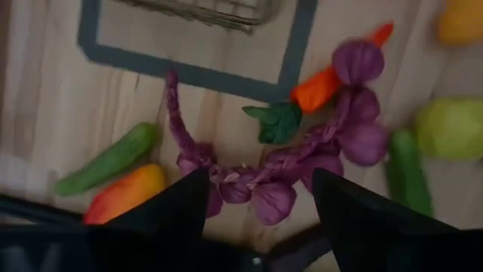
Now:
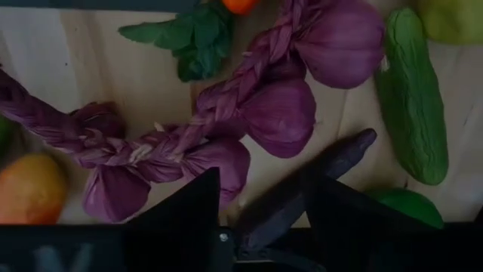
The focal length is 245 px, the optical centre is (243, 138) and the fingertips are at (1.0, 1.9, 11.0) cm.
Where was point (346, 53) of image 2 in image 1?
[364, 147]
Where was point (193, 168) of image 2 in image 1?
[262, 193]
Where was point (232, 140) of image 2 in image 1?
[287, 184]
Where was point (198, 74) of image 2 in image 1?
[270, 139]
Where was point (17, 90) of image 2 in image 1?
[183, 125]
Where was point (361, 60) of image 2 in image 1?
[372, 152]
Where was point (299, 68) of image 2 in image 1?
[337, 149]
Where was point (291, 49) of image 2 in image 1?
[334, 138]
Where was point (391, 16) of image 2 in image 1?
[395, 132]
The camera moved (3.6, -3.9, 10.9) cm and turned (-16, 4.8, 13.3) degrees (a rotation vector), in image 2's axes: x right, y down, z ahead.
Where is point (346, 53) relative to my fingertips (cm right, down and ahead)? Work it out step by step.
Same point in image 1: (364, 147)
Lens distortion: small, but the point shifts too little to triangulate reliably
Estimated depth ≈ 12.9 cm
Right of the camera = (x - centre x) · depth / focal length = (346 - 243) · 12.9 / 245 = 5.4 cm
Down from the camera = (y - centre y) · depth / focal length = (53 - 138) · 12.9 / 245 = -4.5 cm
Offset = (right, down, depth) - fingertips = (5.4, -4.5, 12.9) - (1.0, 1.9, 11.0) = (4.4, -6.4, 1.9) cm
If I closed now, would that point be between the fingertips? no
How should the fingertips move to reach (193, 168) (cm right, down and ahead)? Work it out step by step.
Same point in image 1: (262, 193)
Lens distortion: small
Without the rotation = (262, 193) rotated by (16, -4.8, -13.3) degrees = (245, 121)
Disparity in x = 245 - 193 = 52 px
Pixels from centre = 245 - 243 = 2 px
Depth = (focal length · move right - pixels from centre · move ahead) / disparity = (245 · 3.6 - 2 · 10.9) / 52 = (882 - 21.8) / 52 = 860.2 / 52 = 16.5 cm
Right of the camera = (x - centre x) · depth / focal length = (193 - 243) · 16.5 / 245 = -3.4 cm
Down from the camera = (y - centre y) · depth / focal length = (168 - 138) · 16.5 / 245 = 2.0 cm
Offset = (right, down, depth) - fingertips = (-3.4, 2.0, 16.5) - (1.0, 1.9, 11.0) = (-4.4, 0.1, 5.5) cm
If I closed now, would that point be between the fingertips? no
